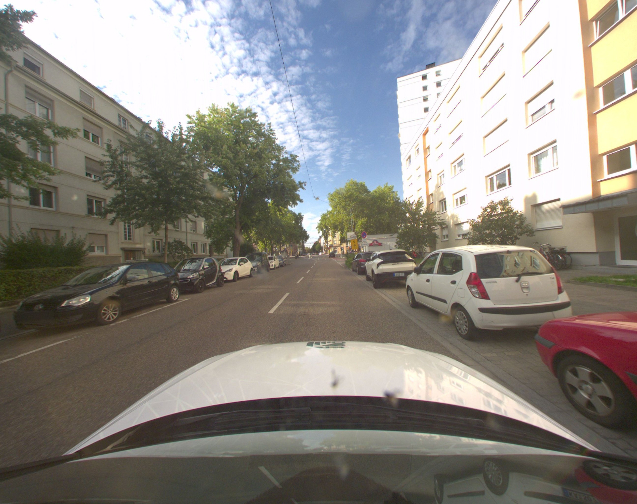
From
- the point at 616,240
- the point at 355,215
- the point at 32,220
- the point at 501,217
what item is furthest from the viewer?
the point at 355,215

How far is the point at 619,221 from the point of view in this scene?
31.7 feet

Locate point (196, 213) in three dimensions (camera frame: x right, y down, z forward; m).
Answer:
(-7.44, -2.16, 14.02)

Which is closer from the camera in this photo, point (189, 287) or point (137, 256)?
point (189, 287)

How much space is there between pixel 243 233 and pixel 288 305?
23.7 metres

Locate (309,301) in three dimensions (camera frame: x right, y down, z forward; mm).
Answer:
(-430, 1597, 7624)

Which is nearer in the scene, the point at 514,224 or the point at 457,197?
the point at 514,224

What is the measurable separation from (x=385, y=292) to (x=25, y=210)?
2196 centimetres

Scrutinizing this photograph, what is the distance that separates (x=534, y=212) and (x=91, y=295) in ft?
60.6

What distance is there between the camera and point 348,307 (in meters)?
6.71

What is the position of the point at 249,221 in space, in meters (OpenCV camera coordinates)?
(-8.58, -3.35, 27.77)

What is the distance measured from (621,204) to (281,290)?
1222 centimetres

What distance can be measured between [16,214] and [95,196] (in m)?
5.52

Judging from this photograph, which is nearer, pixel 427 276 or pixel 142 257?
pixel 427 276

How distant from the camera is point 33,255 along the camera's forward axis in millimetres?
11678

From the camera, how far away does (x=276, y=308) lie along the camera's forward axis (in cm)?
663

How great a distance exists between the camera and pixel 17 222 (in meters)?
14.4

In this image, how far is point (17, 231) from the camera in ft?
47.1

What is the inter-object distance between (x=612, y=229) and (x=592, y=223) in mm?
735

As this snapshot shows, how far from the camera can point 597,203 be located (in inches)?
337

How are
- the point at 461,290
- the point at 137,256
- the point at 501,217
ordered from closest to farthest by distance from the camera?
1. the point at 461,290
2. the point at 501,217
3. the point at 137,256

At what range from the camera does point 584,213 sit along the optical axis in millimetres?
10110

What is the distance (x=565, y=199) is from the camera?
10.9 meters
